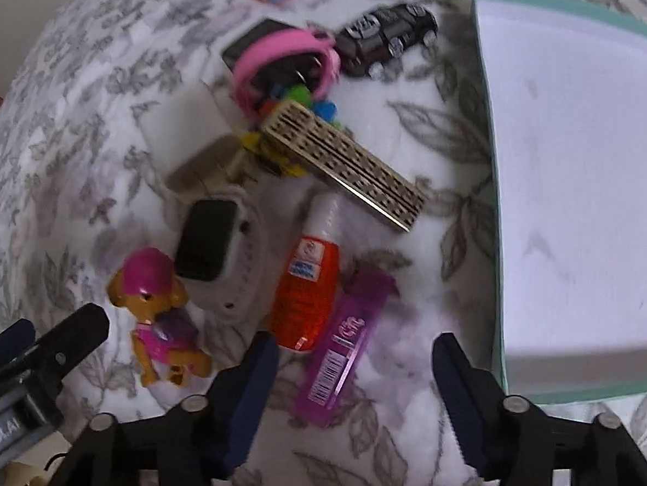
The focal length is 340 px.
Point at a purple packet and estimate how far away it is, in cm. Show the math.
Location: (342, 354)
Opposite edges: (322, 335), (362, 353)
Apparent span = sqrt((362 - 322)^2 + (353 - 335)^2) = 44 px
True span: about 2.0 cm
Depth = focal length * true span / apparent span = 340 * 2.0 / 44 = 15.5 cm
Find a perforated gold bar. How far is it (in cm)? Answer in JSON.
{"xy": [345, 165], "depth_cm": 14.4}
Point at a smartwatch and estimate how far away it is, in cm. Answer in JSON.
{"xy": [222, 252], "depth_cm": 12.9}
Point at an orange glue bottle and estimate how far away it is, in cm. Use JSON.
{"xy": [310, 279], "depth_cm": 14.9}
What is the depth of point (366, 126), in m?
0.178
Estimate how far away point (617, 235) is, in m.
0.139
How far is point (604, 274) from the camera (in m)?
0.138
